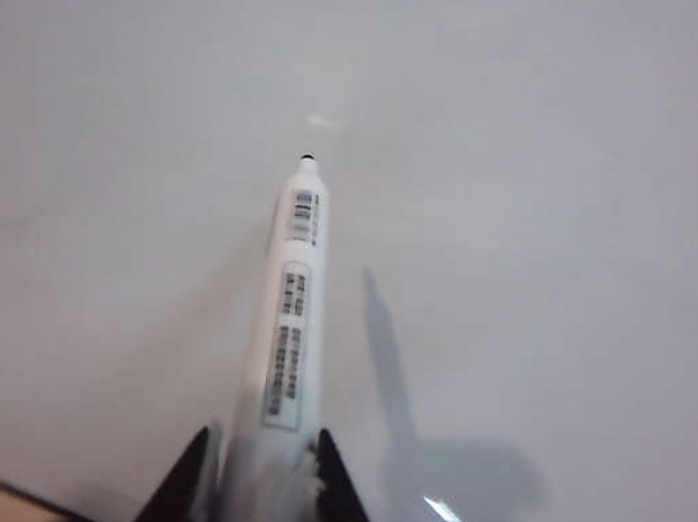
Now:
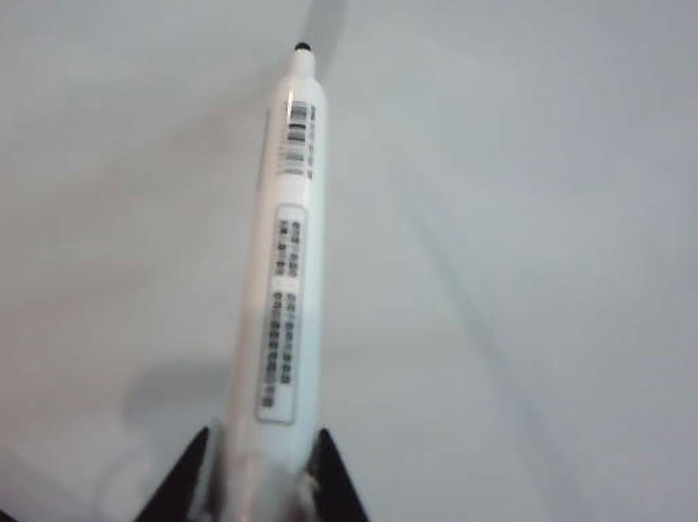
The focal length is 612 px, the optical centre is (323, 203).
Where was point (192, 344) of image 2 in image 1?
[115, 369]
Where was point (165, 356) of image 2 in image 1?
[108, 381]
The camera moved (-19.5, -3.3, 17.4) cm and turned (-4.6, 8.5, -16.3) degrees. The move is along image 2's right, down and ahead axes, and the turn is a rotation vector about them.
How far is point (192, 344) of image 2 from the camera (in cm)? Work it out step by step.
Match in image 1: (115, 369)
Lens distortion: small
Corrected for the turn = (115, 369) rotated by (4.6, -8.5, 16.3) degrees = (-22, 246)
Disparity in x = -22 - 192 = -214 px
Pixels from centre = -22 - 323 = -345 px
Depth = (focal length * move right - pixels from centre * move ahead) / disparity = (612 * (-19.5) - (-345) * 17.4) / (-214) = (-11934 - (-6003)) / (-214) = -5931 / (-214) = 27.7 cm
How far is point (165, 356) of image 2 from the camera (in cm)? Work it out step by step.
Match in image 1: (108, 381)
Lens distortion: small
Corrected for the turn = (108, 381) rotated by (4.6, -8.5, 16.3) degrees = (-33, 256)
Disparity in x = -33 - 165 = -198 px
Pixels from centre = -33 - 323 = -356 px
Depth = (focal length * move right - pixels from centre * move ahead) / disparity = (612 * (-19.5) - (-356) * 17.4) / (-198) = (-11934 - (-6194.4)) / (-198) = -5739.6 / (-198) = 29.0 cm
